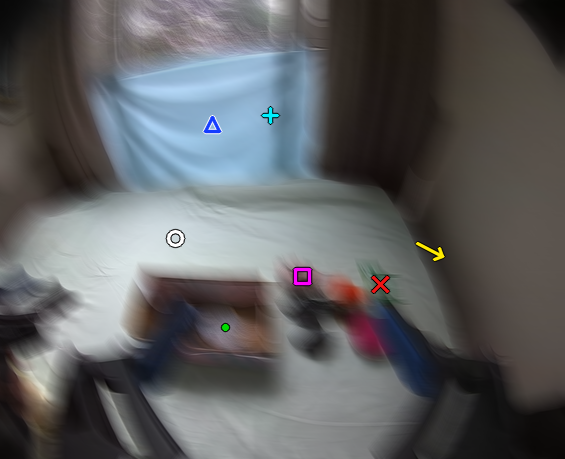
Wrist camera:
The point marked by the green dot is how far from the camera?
0.460 metres
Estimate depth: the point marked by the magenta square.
0.541 metres
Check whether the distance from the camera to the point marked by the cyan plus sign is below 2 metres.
yep
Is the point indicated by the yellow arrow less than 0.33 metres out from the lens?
nope
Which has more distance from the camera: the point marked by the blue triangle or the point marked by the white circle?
the point marked by the blue triangle
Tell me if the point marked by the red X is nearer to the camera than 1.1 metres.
yep
